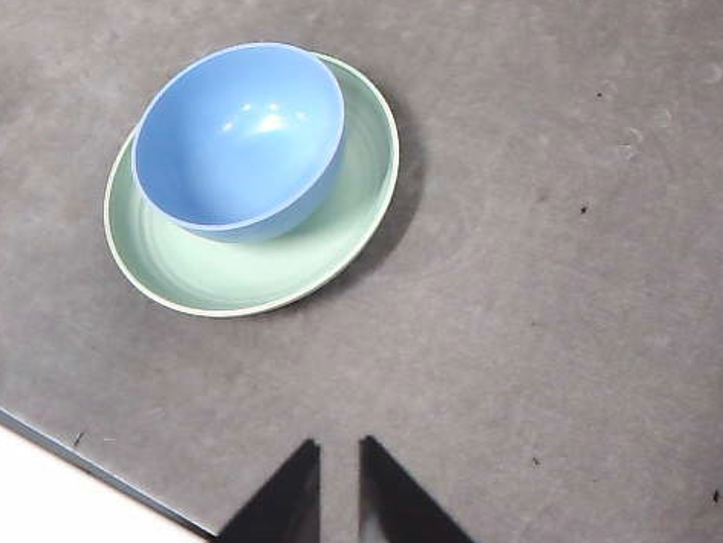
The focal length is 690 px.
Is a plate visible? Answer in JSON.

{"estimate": true}

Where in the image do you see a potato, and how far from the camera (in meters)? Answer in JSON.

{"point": null, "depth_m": null}

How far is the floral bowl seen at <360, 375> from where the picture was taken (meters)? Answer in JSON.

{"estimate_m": null}

